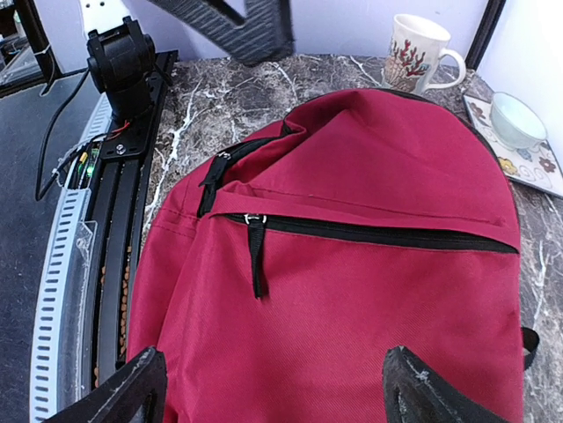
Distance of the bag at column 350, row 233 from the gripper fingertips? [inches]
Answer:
4.5 in
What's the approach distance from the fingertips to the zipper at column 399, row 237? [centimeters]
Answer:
10.3 cm
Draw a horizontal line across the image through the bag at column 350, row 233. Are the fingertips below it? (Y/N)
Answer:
Y
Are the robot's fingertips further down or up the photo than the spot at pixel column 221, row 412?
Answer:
up
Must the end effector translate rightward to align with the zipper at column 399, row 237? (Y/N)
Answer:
Y
